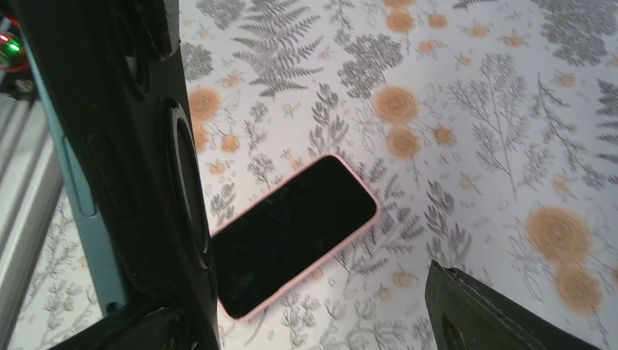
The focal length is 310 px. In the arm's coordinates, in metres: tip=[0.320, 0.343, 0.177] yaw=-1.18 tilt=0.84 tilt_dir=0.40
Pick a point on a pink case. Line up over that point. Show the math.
Pink case: at (301, 276)
Where the gripper would land: (323, 301)
Gap right in the image ≈ -0.017 m
Gap up in the image ≈ 0.018 m
Image right, in the arm's axes = (cos(yaw), sin(yaw)) = (cos(-1.18), sin(-1.18)) = (0.381, -0.925)
Image up, in the arm's axes = (-sin(yaw), cos(yaw)) = (0.925, 0.381)
Move = gap right × image right + gap up × image up = -0.017 × (0.381, -0.925) + 0.018 × (0.925, 0.381) = (0.010, 0.023) m
Target = tip + move = (0.320, 0.343) + (0.010, 0.023) = (0.330, 0.366) m
Length of the move = √(0.010² + 0.023²) = 0.025 m
Lined up already (within 0.02 m)? 0.025 ≥ 0.02, so no
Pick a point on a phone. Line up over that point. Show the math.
Phone: at (314, 213)
Where the gripper would land: (323, 301)
Gap right in the image ≈ -0.006 m
Gap up in the image ≈ 0.069 m
Image right, in the arm's axes = (cos(yaw), sin(yaw)) = (cos(-1.18), sin(-1.18)) = (0.381, -0.925)
Image up, in the arm's axes = (-sin(yaw), cos(yaw)) = (0.925, 0.381)
Move = gap right × image right + gap up × image up = -0.006 × (0.381, -0.925) + 0.069 × (0.925, 0.381) = (0.062, 0.032) m
Target = tip + move = (0.320, 0.343) + (0.062, 0.032) = (0.382, 0.375) m
Length of the move = √(0.062² + 0.032²) = 0.070 m
Lined up already (within 0.02 m)? 0.070 ≥ 0.02, so no
